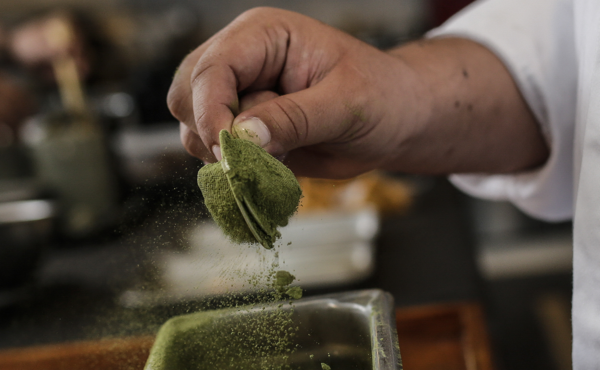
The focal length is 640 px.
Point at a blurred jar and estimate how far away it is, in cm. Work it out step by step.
Pixel: (73, 170)
Edge pixels: (50, 114), (98, 229)
Span in pixels = √((98 - 50)² + (229 - 114)²) = 125 px
Physical span ≈ 12.5 cm
Distance = focal length · physical span / span in pixels = 640 · 12.5 / 125 = 64.0 cm
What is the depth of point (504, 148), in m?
0.403
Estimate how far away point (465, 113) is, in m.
0.376
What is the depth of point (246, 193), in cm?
24.9
